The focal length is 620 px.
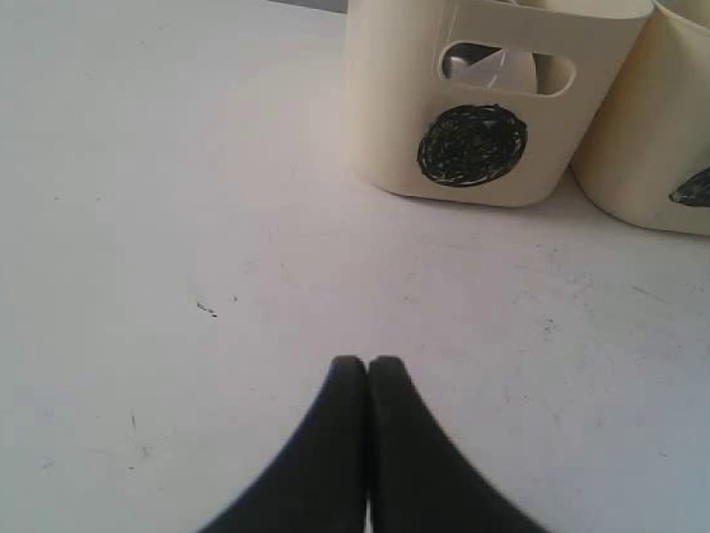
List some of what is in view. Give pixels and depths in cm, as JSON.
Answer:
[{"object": "triangle bin", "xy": [704, 111], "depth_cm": 37.3}, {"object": "circle bin", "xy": [487, 79], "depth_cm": 36.2}]

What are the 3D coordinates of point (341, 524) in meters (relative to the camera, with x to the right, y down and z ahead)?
(-0.001, 0.027, 0.068)

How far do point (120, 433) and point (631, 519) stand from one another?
211 mm

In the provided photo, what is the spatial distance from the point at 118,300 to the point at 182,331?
0.120 feet

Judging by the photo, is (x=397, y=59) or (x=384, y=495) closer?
(x=384, y=495)

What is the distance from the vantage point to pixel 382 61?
0.36m

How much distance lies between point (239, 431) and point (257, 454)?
13 mm

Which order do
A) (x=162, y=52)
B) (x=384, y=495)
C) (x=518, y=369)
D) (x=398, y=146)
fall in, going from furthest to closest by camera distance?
(x=162, y=52) → (x=398, y=146) → (x=518, y=369) → (x=384, y=495)

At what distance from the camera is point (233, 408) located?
0.893 ft

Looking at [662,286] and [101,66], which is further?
[101,66]

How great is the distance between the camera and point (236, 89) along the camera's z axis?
504mm

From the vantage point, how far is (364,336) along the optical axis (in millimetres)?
318

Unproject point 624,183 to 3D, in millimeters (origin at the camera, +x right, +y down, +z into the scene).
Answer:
(186, -57, 433)

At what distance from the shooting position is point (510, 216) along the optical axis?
430 mm

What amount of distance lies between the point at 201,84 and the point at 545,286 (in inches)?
12.23

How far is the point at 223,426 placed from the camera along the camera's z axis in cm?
26.4

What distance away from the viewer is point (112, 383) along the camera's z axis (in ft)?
0.89

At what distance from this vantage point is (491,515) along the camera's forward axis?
0.229 feet
